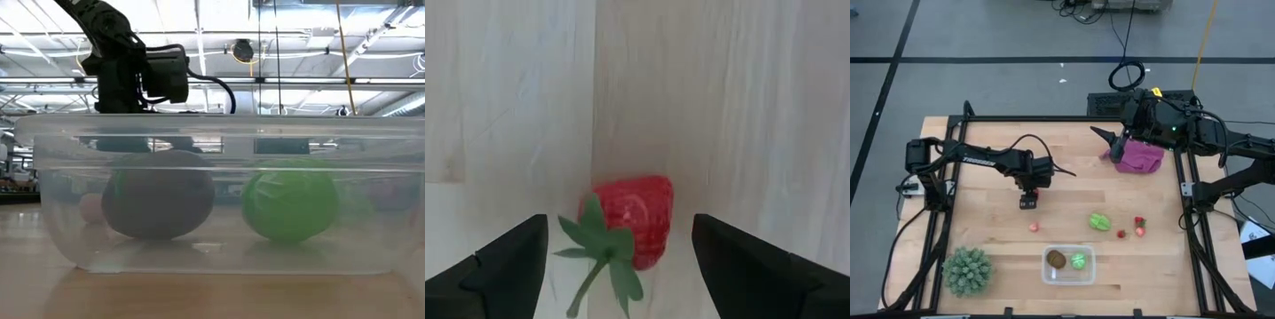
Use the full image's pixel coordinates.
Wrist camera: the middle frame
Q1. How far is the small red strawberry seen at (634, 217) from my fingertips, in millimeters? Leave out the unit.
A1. 10

